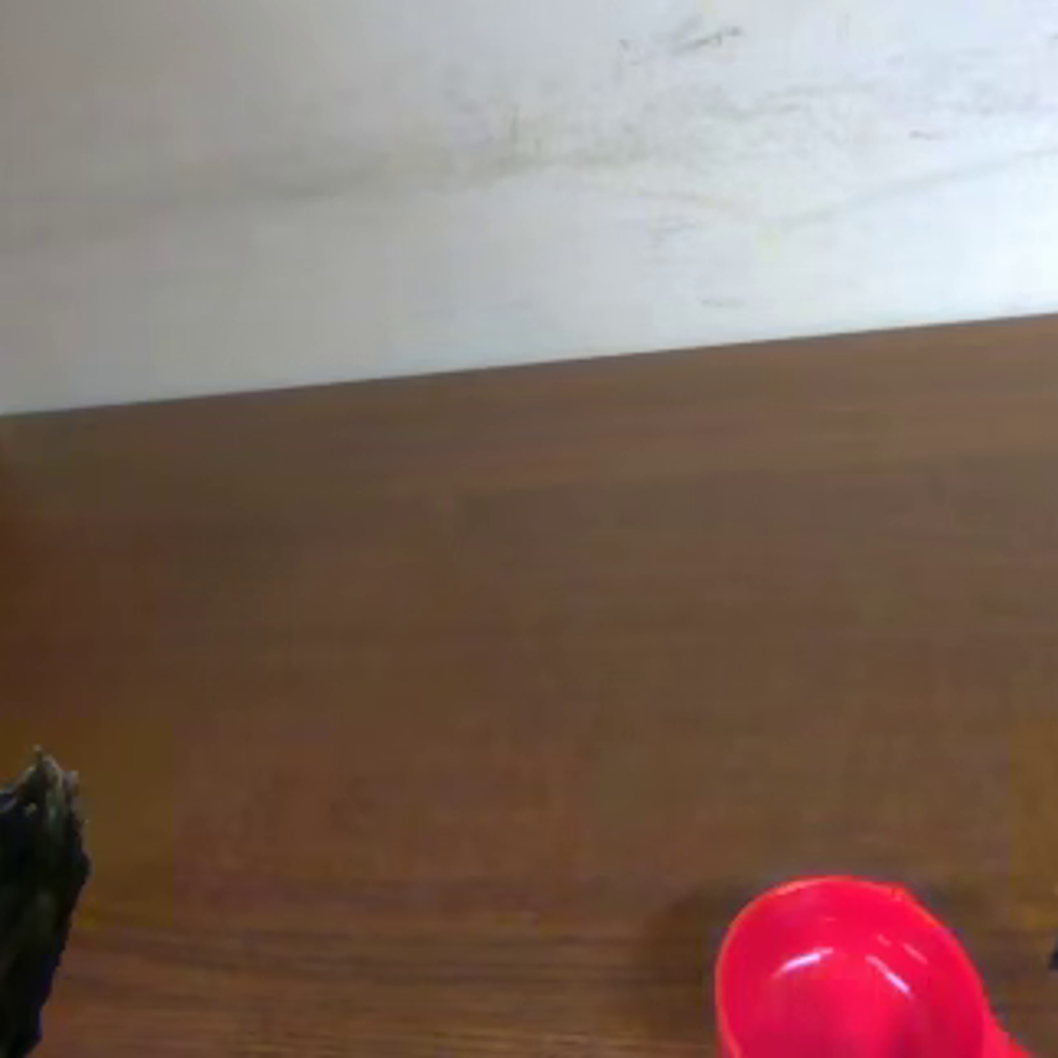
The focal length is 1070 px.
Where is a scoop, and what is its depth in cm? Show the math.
Location: (847, 981)
Opposite edges: (716, 966), (971, 966)
Size in pixels = 971 - 716 = 255 px
True size ≈ 5.9 cm
Distance = focal length × true size / size in pixels = 1070 × 5.9 / 255 = 24.8 cm
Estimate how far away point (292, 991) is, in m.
0.290
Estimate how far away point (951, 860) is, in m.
0.291
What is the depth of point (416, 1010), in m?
0.279
